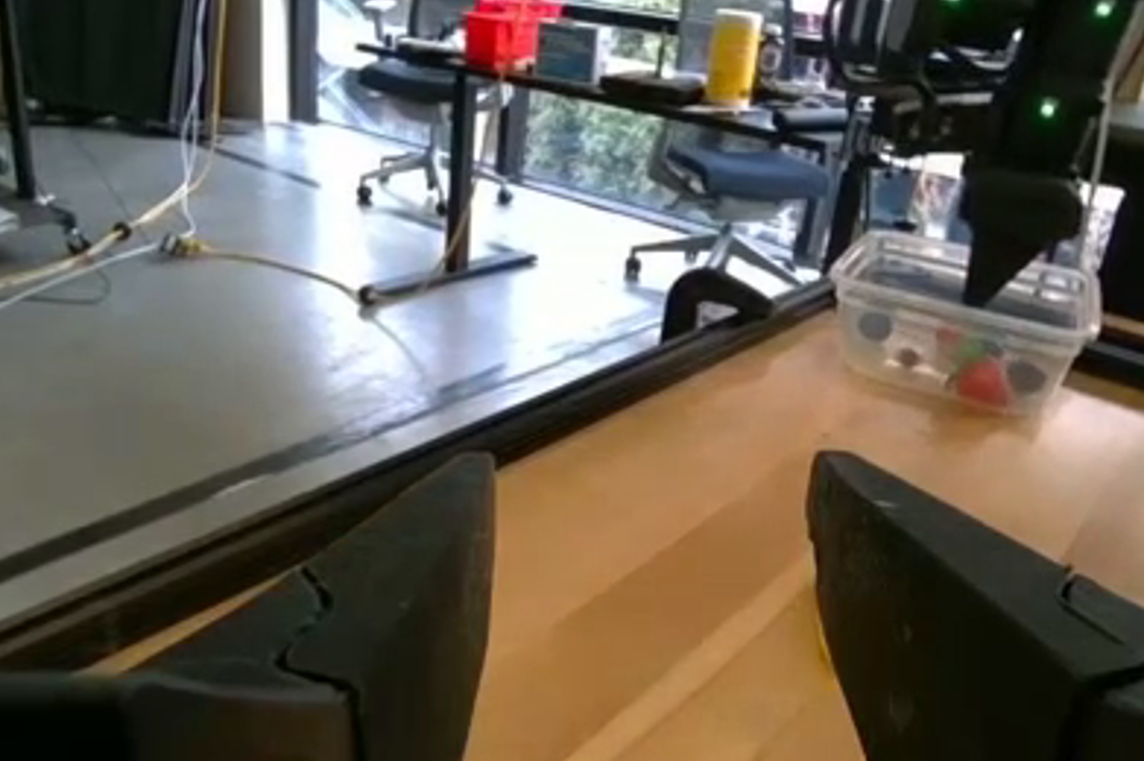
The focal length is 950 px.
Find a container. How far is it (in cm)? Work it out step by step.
Position in the image: (987, 355)
Edge pixels: (841, 299), (1082, 349)
Span in the image = √((1082 − 841)² + (349 − 299)²) = 246 px
Actual span ≈ 14.6 cm
Distance = focal length × actual span ÷ span in the image = 950 × 14.6 ÷ 246 = 56.4 cm
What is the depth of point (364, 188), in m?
4.081
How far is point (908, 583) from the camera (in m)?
0.080
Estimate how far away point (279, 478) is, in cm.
201.9
